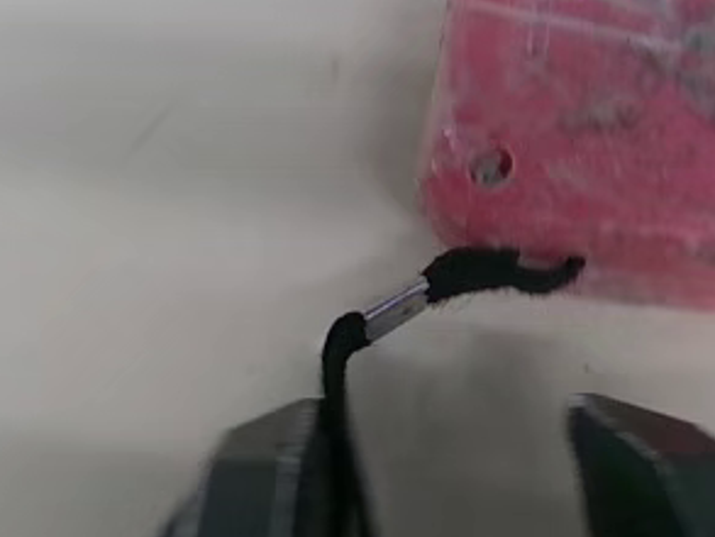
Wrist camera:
- Work out whether the spot at x=206, y=530 or the tape measure at x=672, y=81 is the more distant one.
- the tape measure at x=672, y=81
- Camera-to-spot at x=394, y=18 range?
- approx. 0.150 meters
- In terms of distance from the camera, does the spot at x=364, y=20 exceed the spot at x=296, y=294? (yes/no)
- yes
- Tell me how far into the scene the spot at x=59, y=198 sits, measured from the camera.
- approx. 0.134 meters
